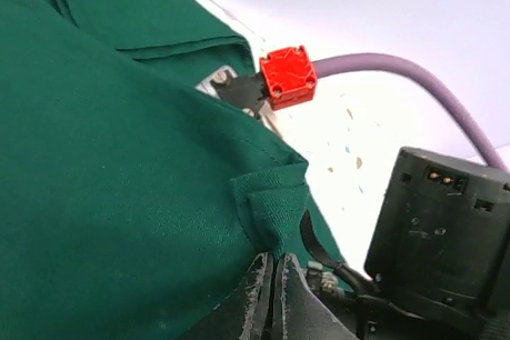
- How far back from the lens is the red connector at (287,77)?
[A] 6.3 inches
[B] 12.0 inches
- [A]
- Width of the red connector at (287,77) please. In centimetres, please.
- 1.9 centimetres
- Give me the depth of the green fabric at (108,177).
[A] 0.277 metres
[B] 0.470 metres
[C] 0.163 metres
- [C]
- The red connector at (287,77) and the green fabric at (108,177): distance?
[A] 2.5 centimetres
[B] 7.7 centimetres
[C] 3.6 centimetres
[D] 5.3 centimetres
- [B]
